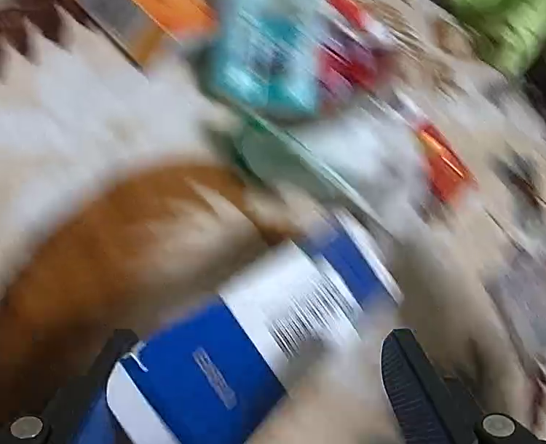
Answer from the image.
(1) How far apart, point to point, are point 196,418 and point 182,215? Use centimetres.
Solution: They're about 9.1cm apart.
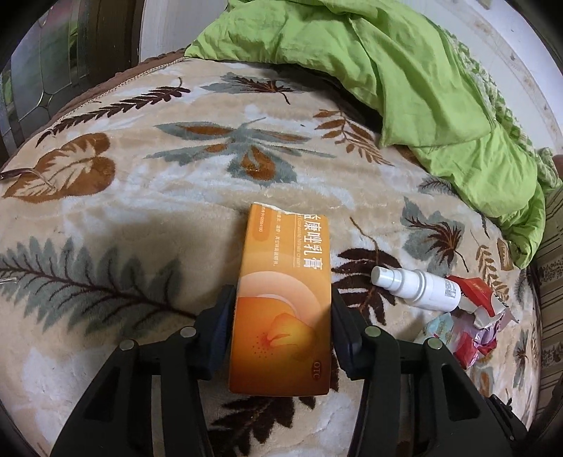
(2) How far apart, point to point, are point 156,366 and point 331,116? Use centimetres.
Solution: They're about 34.6cm apart.
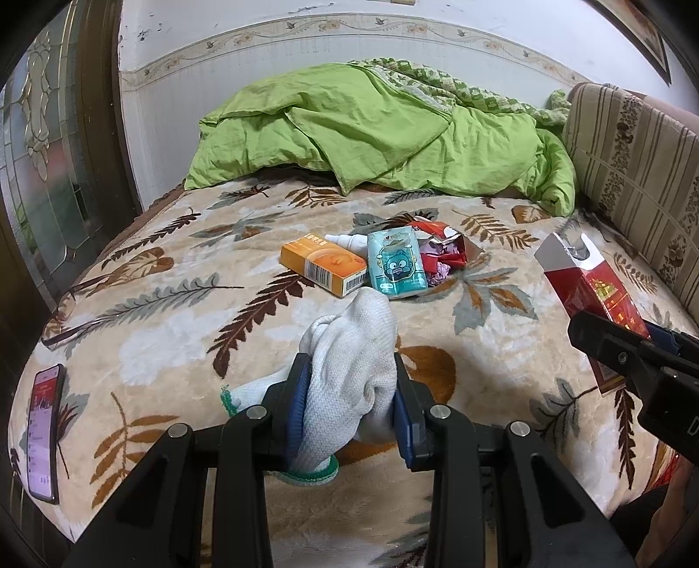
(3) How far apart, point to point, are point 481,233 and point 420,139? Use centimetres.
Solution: They're about 28.5cm apart.
